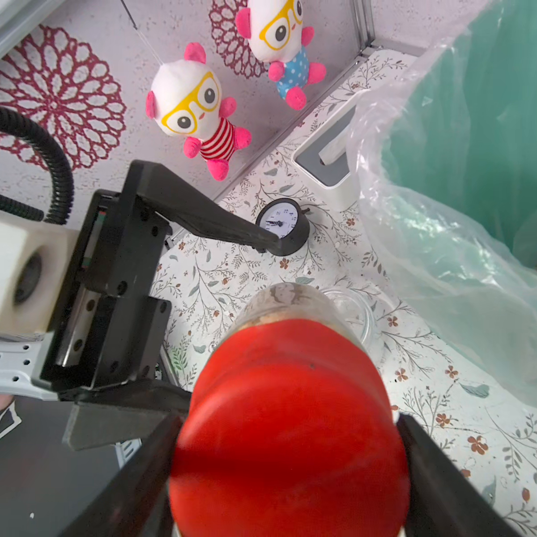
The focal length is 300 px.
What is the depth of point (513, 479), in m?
0.289
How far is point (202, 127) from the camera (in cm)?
52.1
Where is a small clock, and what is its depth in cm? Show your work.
Pixel: (282, 219)
Endpoints: (275, 200), (297, 250)
Size in pixels = sqrt((297 - 275)^2 + (250 - 200)^2) = 55 px
Real size ≈ 9.4 cm
Distance = focal length * real size / size in pixels = 300 * 9.4 / 55 = 51.3 cm
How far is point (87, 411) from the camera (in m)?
0.140
